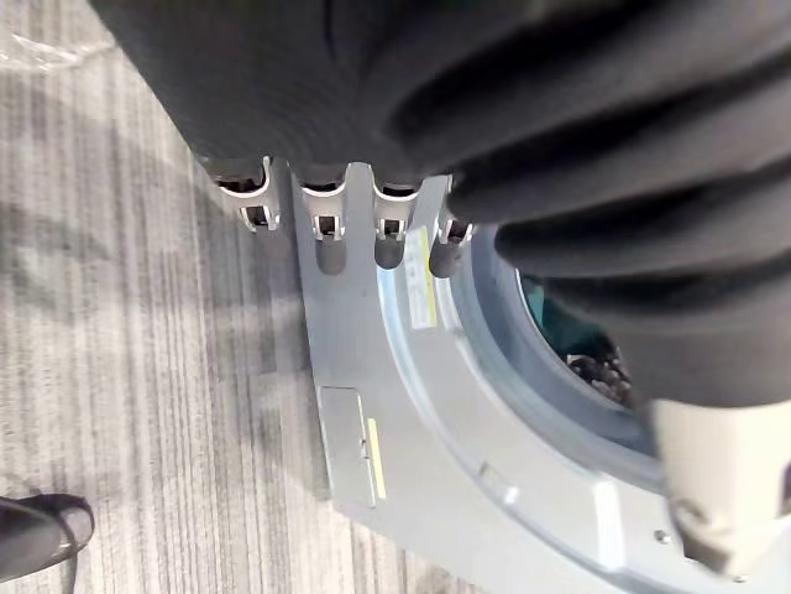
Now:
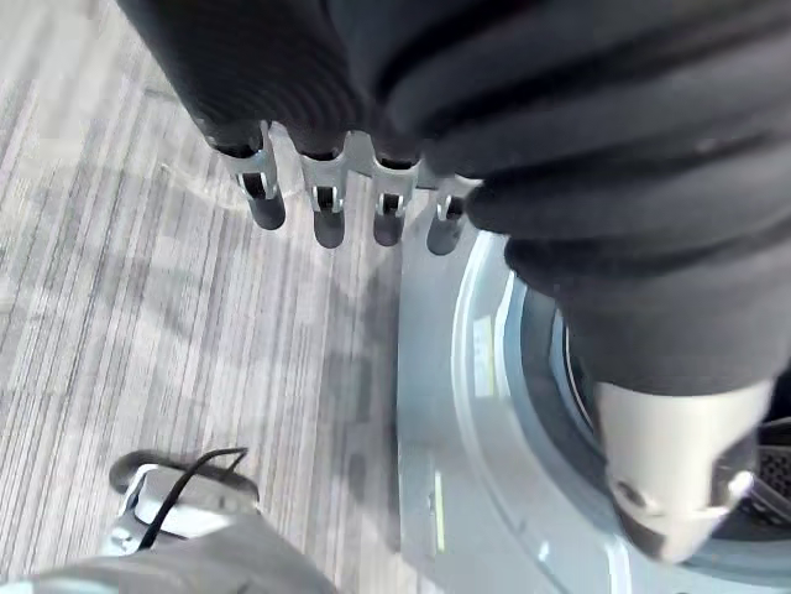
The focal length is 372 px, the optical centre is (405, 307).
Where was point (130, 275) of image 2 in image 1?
out of view
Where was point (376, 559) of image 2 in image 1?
[304, 514]
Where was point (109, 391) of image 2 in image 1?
out of view
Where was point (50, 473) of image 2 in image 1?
out of view
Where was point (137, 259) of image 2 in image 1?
out of view
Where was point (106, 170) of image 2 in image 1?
out of view
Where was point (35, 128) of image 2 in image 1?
out of view
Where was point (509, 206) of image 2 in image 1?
on the gripper
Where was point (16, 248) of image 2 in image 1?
out of view
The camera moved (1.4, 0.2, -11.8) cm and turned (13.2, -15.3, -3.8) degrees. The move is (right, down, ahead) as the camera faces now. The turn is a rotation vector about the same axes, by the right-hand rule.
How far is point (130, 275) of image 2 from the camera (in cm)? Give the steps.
Match in image 1: out of view, so can't triangulate
Estimated depth ≈ 54.3 cm
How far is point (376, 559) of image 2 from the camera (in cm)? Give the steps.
Match in image 1: (304, 514)
Lens distortion: small
With the camera's turn undone = (304, 514) rotated by (-13.2, 15.3, 3.8) degrees = (380, 627)
Shift in y = 627 - 559 = 68 px
Pixels from centre = 627 - 307 = 320 px
Depth = (focal length * move down - pixels from centre * move ahead) / shift = (372 * 0.2 - 320 * (-11.8)) / 68 = (74.4 - (-3776)) / 68 = 3850.4 / 68 = 56.6 cm
